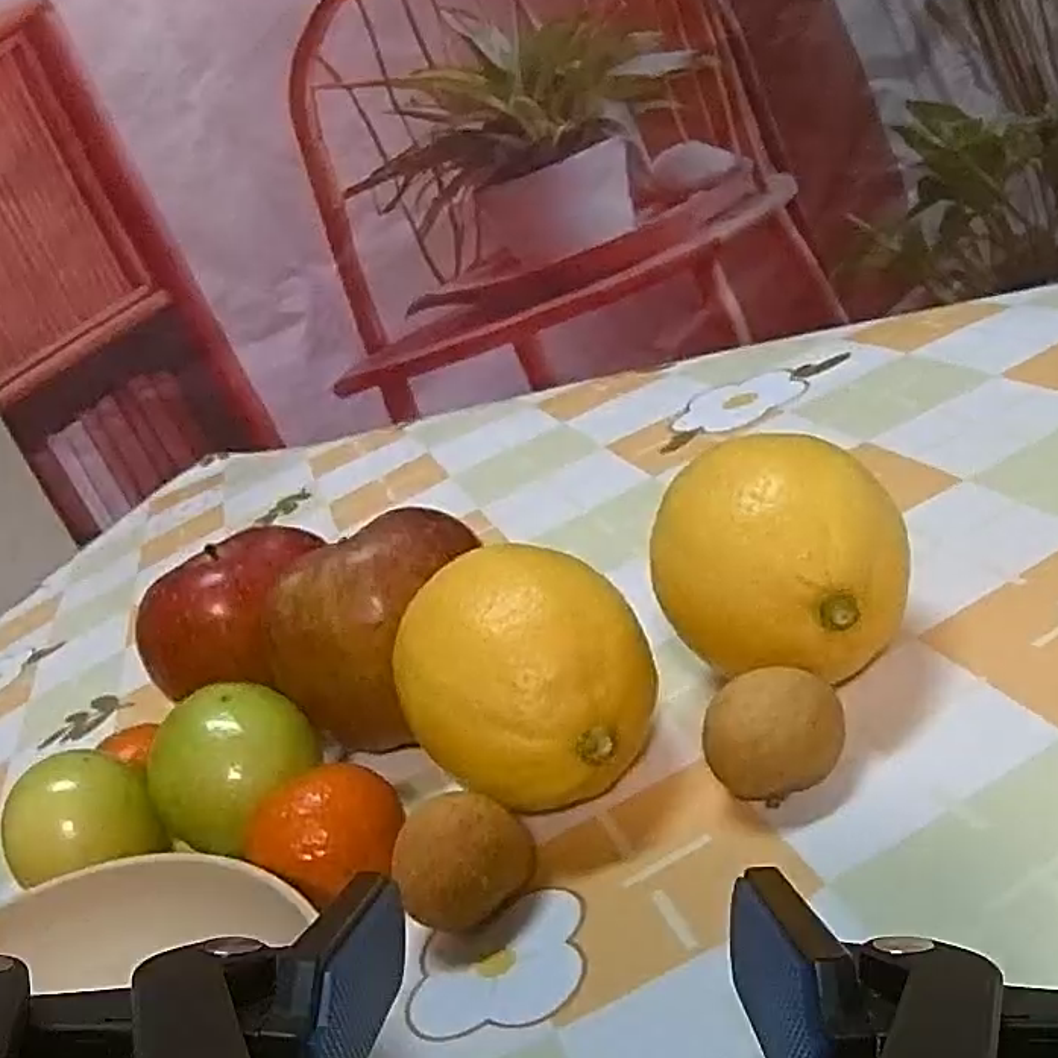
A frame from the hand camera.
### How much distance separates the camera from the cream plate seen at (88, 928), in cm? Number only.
26

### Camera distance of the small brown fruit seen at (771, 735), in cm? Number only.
22

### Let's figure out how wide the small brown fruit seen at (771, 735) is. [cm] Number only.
3

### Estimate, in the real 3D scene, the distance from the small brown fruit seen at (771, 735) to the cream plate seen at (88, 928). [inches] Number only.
7

